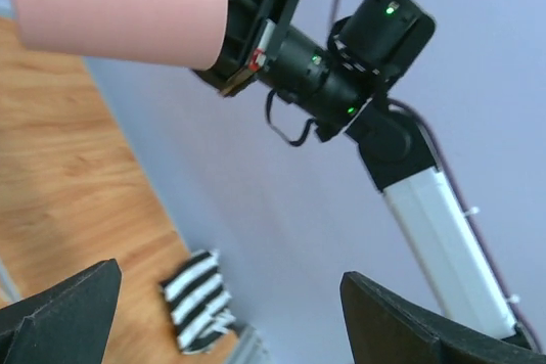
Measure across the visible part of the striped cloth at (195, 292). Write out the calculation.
Physical size ≈ 16.1 cm
Endpoints: (186, 262), (212, 347)
Apparent size = √((212 − 186)² + (347 − 262)²) = 89 px
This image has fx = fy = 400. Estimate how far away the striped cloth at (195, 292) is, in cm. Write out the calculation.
Depth = focal length × physical size ÷ apparent size = 400 × 16.1 ÷ 89 = 72.4 cm
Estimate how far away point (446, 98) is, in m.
0.62
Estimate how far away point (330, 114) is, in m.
0.38
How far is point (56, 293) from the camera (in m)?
0.11
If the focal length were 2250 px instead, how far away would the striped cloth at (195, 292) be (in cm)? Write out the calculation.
Depth = focal length × physical size ÷ apparent size = 2250 × 16.1 ÷ 89 = 407.0 cm
